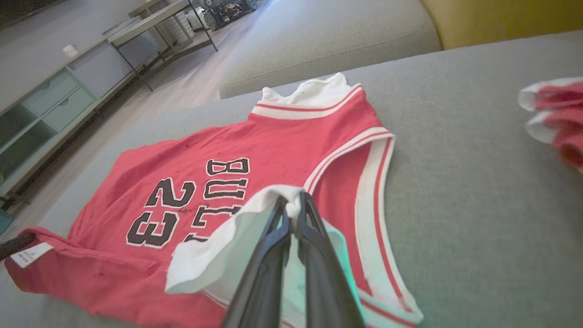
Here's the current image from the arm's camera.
Comparing the yellow cushion at pixel column 501, row 18 with the low cabinet at pixel column 50, row 105, the object at greater depth is the low cabinet.
The spot at pixel column 147, row 89 is at a depth of 2120 mm.
Looking through the camera, the spot at pixel column 100, row 88 is about 1907 mm away.
